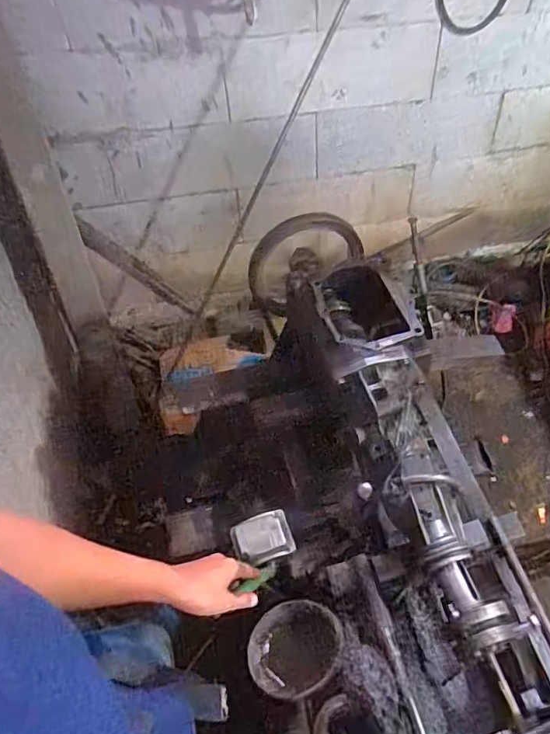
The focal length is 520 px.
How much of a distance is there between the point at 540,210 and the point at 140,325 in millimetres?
1548

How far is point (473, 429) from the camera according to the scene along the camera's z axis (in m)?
1.540

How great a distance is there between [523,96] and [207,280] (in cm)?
115.9

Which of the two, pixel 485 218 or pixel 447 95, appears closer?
pixel 447 95

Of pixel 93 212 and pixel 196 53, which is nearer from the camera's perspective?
pixel 196 53

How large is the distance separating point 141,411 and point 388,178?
1088 millimetres

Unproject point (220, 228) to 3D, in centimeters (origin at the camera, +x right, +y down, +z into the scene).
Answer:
(-16.6, -43.9, 174.6)

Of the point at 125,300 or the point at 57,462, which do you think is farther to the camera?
the point at 125,300

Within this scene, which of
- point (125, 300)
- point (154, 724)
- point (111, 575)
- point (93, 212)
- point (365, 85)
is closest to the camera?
point (154, 724)

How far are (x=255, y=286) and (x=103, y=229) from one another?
2.837 ft

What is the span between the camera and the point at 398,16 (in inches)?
53.36

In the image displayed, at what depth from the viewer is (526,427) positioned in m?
1.593

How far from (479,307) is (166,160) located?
45.29 inches

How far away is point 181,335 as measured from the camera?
2.008m

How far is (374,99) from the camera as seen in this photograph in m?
1.519

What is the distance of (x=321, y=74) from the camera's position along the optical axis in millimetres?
1452

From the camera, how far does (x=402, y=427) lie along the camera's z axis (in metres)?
0.725

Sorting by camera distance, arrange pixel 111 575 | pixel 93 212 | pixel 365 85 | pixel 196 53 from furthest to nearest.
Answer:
pixel 93 212
pixel 365 85
pixel 196 53
pixel 111 575

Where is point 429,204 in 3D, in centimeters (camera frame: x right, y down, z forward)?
(53.6, -54.9, 176.8)

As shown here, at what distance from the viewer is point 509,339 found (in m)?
1.801

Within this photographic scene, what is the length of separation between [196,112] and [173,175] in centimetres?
21.0

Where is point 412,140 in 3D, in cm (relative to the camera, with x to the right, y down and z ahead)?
(43.3, -69.6, 162.9)

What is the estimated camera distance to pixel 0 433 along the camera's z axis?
1.209m
